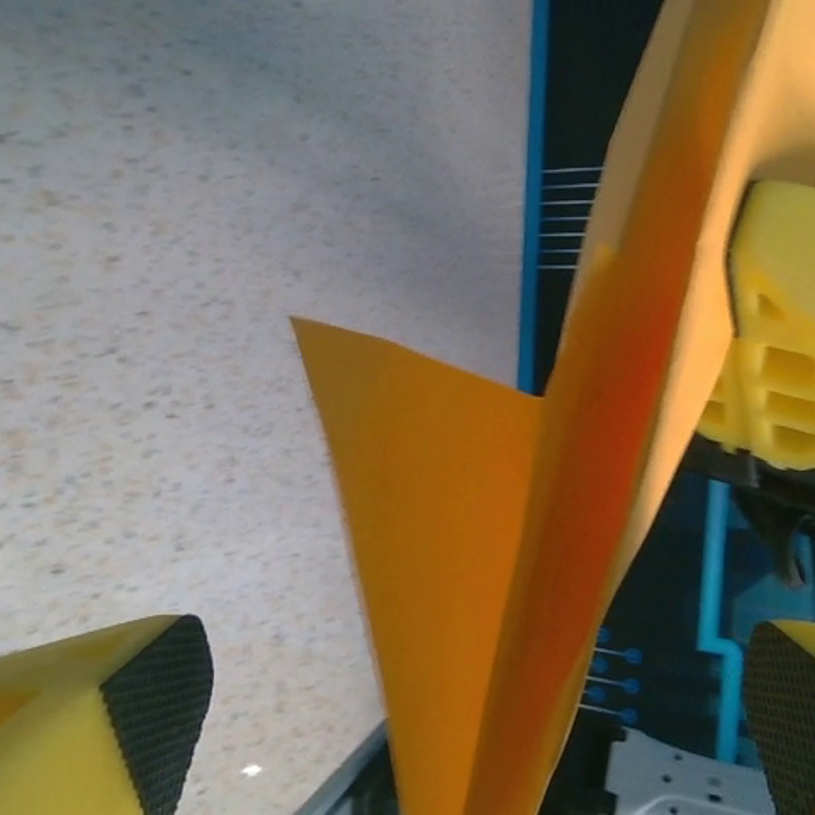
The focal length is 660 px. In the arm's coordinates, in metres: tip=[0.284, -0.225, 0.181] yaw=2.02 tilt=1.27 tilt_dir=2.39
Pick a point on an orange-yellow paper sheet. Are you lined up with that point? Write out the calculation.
Orange-yellow paper sheet: at (727, 114)
Where the gripper would land if lowered straight down: (474, 649)
Error right in the picture ≈ 0.020 m
Error up in the picture ≈ 0.075 m
Picture right, in the arm's axes = (cos(yaw), sin(yaw)) = (cos(2.02), sin(2.02)) = (-0.434, 0.901)
Picture up, in the arm's axes = (-sin(yaw), cos(yaw)) = (-0.901, -0.434)
Move = error right * picture right + error up * picture up = 0.020 * (-0.434, 0.901) + 0.075 * (-0.901, -0.434) = (-0.076, -0.015) m
Goal = tip + move = (0.284, -0.225) + (-0.076, -0.015) = (0.208, -0.240) m
Distance to move = sqrt((-0.076)^2 + (-0.015)^2) = 0.077 m
Lined up (within 0.02 m)? 0.077 >= 0.02, so no
